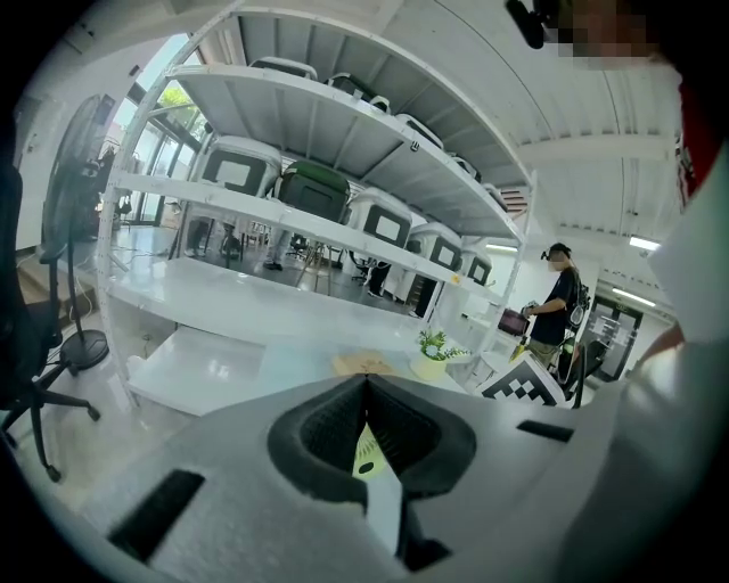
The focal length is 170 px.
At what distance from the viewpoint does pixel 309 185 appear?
597 millimetres

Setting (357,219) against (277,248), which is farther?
(277,248)

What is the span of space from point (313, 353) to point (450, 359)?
1.529ft

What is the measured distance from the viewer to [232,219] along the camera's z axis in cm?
156.5

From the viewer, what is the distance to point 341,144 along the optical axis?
0.668 m

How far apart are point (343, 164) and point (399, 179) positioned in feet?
1.122

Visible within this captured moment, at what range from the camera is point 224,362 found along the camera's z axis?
35.8 cm

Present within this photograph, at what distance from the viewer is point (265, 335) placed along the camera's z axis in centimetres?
49.0

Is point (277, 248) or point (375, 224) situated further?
point (277, 248)

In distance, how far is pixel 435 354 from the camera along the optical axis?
50.2 centimetres

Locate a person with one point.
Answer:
(557, 309)

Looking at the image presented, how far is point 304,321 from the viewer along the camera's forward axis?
0.684 metres

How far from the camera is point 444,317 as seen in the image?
1.473m

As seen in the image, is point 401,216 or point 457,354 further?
point 401,216

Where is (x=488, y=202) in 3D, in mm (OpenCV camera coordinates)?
(597, -416, 661)

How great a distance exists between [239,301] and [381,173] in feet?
3.132

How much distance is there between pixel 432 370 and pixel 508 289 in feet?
2.851

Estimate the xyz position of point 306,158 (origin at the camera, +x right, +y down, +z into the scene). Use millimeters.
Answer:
(-338, -790, 867)
